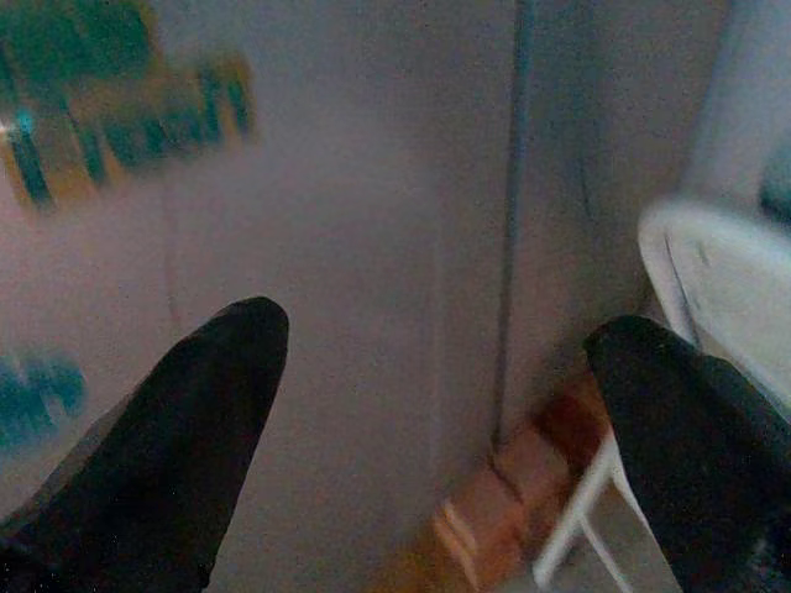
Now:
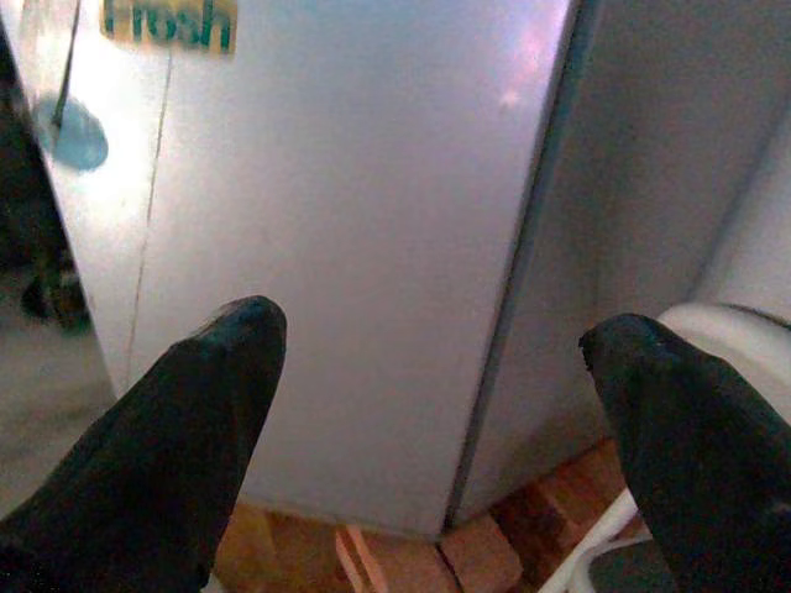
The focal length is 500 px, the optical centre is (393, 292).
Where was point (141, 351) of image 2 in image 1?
hidden
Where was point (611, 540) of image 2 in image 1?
hidden
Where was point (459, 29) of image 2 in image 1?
out of view
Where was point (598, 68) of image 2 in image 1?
out of view
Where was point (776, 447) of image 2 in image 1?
on the gripper
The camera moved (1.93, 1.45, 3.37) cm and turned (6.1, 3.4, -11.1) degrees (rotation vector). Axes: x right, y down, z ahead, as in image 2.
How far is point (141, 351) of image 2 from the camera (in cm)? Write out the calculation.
Same point in image 1: hidden, so can't triangulate
Depth ≈ 57.6 cm
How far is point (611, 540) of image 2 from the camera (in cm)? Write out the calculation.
Same point in image 1: hidden, so can't triangulate
Depth ≈ 52.6 cm
